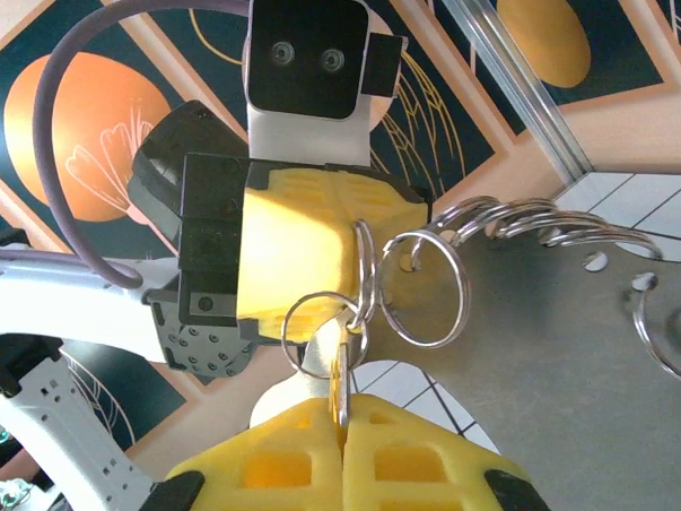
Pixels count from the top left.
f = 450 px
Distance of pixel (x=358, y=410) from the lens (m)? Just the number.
0.082
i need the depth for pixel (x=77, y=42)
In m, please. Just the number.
0.179
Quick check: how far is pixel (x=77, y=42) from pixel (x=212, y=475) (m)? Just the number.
0.189
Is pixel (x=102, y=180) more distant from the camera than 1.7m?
no
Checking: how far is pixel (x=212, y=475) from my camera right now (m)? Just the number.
0.063
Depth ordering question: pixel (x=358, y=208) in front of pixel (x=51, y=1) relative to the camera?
yes
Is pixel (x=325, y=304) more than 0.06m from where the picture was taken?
yes
